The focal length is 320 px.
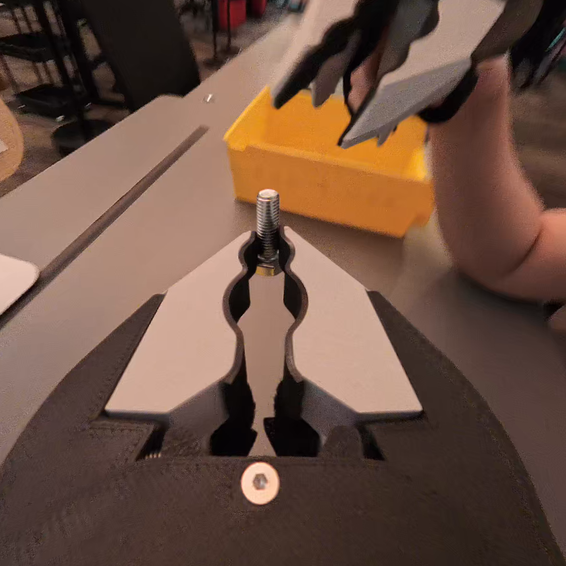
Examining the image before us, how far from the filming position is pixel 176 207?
1.542 ft

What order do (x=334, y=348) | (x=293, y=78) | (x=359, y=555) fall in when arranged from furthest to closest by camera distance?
(x=293, y=78), (x=334, y=348), (x=359, y=555)

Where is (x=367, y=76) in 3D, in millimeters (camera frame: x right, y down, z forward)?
(54, -134, 200)

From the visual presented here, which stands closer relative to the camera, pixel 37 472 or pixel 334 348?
pixel 37 472

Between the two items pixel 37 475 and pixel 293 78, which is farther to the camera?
pixel 293 78

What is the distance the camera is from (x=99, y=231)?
1.382ft

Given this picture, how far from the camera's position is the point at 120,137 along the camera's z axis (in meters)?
0.588

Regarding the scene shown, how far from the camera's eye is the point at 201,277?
10.1 cm

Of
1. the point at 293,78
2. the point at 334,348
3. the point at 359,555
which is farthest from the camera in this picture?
the point at 293,78

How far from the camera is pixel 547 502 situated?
282 mm

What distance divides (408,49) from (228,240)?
33.9 cm

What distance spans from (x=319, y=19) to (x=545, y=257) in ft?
1.170

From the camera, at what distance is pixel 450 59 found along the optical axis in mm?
125

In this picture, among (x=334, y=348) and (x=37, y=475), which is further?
(x=334, y=348)

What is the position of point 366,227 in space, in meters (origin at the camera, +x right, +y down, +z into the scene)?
(0.123, -0.085, 0.478)

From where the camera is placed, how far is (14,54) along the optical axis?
5.512ft

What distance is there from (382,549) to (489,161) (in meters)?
0.326

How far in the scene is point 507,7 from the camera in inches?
5.41

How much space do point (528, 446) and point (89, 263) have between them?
0.497 m

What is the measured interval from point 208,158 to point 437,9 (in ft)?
1.618

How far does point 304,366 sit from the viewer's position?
7.5 cm

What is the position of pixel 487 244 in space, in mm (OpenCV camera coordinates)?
(219, -43, 353)

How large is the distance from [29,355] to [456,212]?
45.2 centimetres
